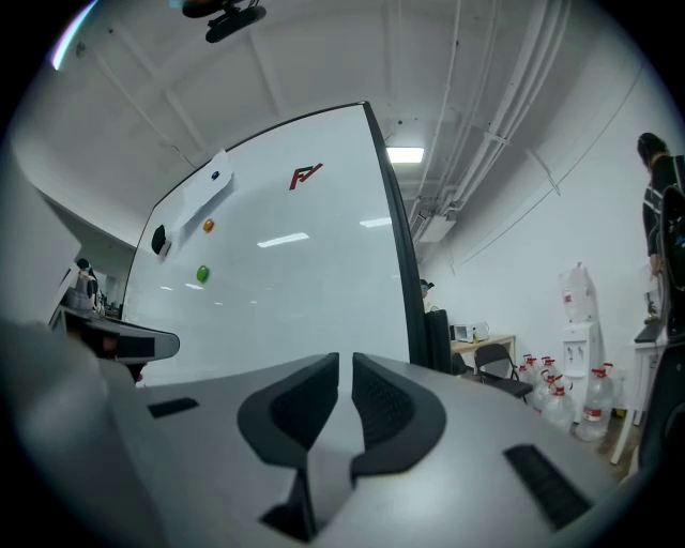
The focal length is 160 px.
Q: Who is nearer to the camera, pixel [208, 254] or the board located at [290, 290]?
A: The board located at [290, 290].
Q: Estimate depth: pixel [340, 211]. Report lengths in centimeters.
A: 22.1 centimeters.
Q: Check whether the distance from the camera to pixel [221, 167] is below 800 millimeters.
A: Yes.
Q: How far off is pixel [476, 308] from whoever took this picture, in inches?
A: 102.6 inches.
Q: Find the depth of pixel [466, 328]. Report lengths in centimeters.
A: 194.5 centimeters.
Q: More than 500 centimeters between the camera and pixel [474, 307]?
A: No.
